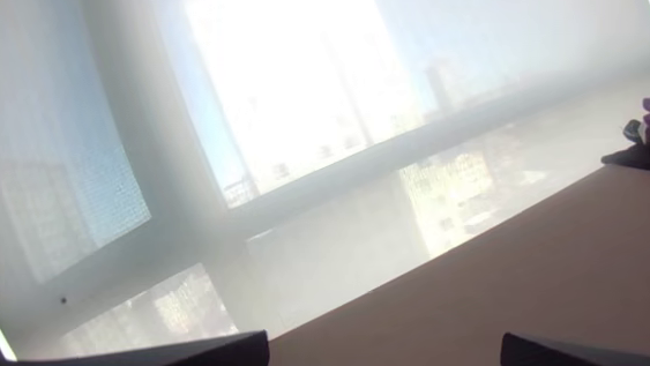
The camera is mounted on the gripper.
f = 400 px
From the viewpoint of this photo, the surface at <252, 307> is 671 millimetres away.
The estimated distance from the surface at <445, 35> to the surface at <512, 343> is 728 millimetres.
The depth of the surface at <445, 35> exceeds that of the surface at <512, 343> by 622 millimetres.
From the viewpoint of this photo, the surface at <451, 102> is 718 millimetres away.
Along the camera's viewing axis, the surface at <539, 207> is 580 millimetres out.
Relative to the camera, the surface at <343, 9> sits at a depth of 683 millimetres.
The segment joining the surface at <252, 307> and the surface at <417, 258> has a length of 314 millimetres.
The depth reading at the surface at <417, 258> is 708 millimetres.
